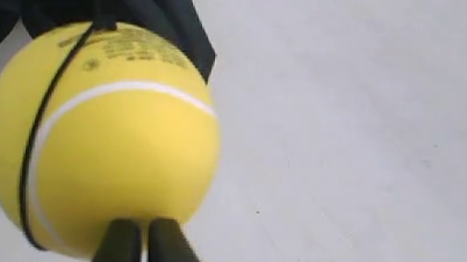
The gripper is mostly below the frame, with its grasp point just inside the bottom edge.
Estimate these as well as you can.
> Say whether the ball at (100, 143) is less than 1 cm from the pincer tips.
no
